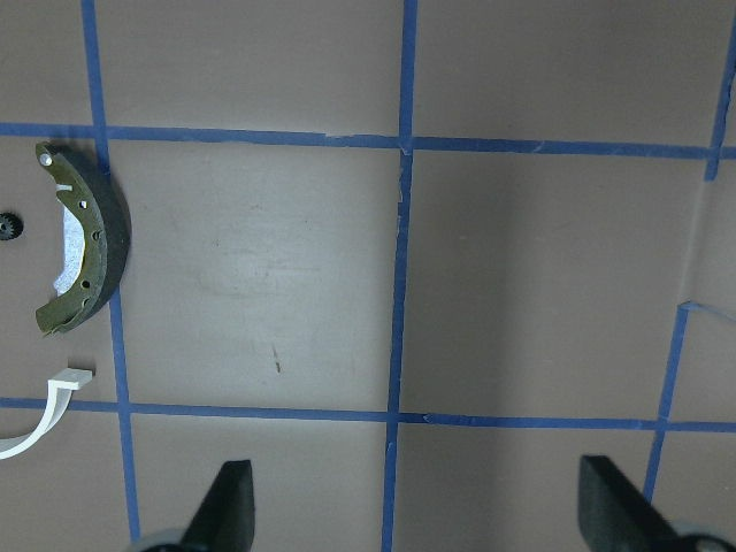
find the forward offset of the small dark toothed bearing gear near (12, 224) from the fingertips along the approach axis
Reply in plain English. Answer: In the pointing direction, the distance still to close between the jaws and the small dark toothed bearing gear near (12, 224) is 10.8 in.
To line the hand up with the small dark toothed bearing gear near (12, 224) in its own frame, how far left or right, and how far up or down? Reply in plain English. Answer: The sideways and vertical offset from the gripper's axis to the small dark toothed bearing gear near (12, 224) is 11.8 in to the left and 2.8 in up.
